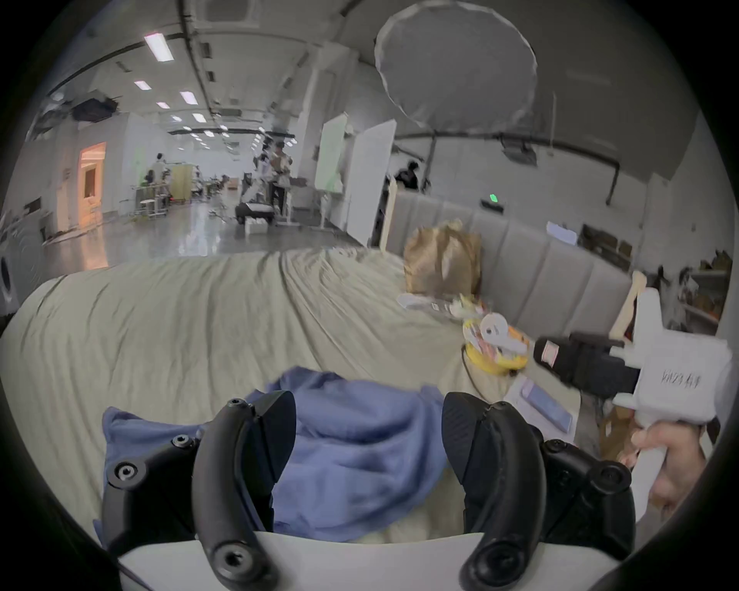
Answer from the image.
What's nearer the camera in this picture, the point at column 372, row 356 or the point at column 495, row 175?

point at column 372, row 356

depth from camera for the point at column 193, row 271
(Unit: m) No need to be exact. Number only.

0.6

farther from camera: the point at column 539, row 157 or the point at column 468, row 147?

point at column 468, row 147

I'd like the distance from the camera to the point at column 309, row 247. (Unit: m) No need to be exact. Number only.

2.7

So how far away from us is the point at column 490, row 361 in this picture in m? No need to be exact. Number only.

0.4

